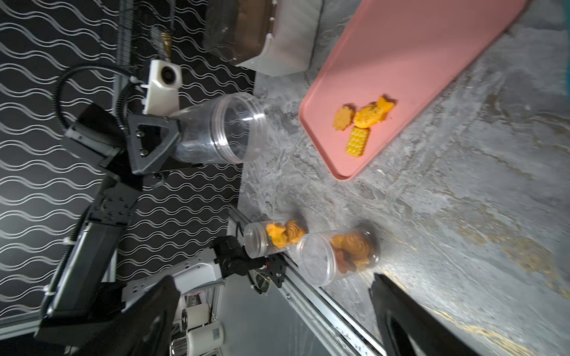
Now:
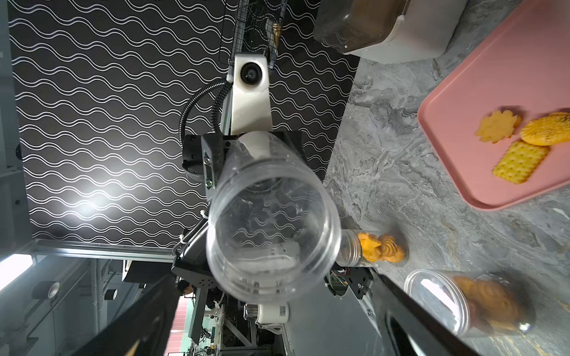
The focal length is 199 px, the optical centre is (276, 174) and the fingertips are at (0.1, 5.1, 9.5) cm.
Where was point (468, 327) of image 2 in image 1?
[337, 271]
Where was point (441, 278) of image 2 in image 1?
[318, 238]
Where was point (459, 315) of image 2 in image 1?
[329, 263]
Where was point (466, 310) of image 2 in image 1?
[333, 257]
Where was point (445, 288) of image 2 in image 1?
[321, 245]
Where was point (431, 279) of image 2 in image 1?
[312, 240]
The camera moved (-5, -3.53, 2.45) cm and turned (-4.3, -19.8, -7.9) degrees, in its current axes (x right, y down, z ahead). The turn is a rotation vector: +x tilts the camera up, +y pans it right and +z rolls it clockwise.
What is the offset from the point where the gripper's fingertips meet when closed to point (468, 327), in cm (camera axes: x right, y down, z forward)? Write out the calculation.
In image 1: (337, 271)
Lens distortion: small
Corrected for the turn = (337, 271) rotated by (4.3, 19.8, 7.9) degrees = (404, 281)
Parallax in x = 404 − 468 = -64 px
Pixels from centre = 404 − 276 = 128 px
Depth = (focal length × move right − pixels from centre × move ahead) / parallax = (199 × (-5) − 128 × 2.45) / (-64) = (-995 − 313.6) / (-64) = -1308.6 / (-64) = 20.4 cm
Right of the camera ≈ 19.7 cm
Down from the camera ≈ 14.7 cm
Offset = (right, down, depth) − fingertips = (19.7, 14.7, 20.4) − (0.1, 5.1, 9.5) = (19.6, 9.6, 10.9) cm
Between the fingers? no
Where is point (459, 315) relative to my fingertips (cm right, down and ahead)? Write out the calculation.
In image 1: (329, 263)
Lens distortion: small
Corrected for the turn = (329, 263) rotated by (4.3, 19.8, 7.9) degrees = (395, 270)
Parallax in x = 395 − 459 = -64 px
Pixels from centre = 395 − 276 = 119 px
Depth = (focal length × move right − pixels from centre × move ahead) / parallax = (199 × (-5) − 119 × 2.45) / (-64) = (-995 − 291.55) / (-64) = -1286.55 / (-64) = 20.1 cm
Right of the camera ≈ 18.5 cm
Down from the camera ≈ 13.3 cm
Offset = (right, down, depth) − fingertips = (18.5, 13.3, 20.1) − (0.1, 5.1, 9.5) = (18.4, 8.2, 10.6) cm
Between the fingers? no
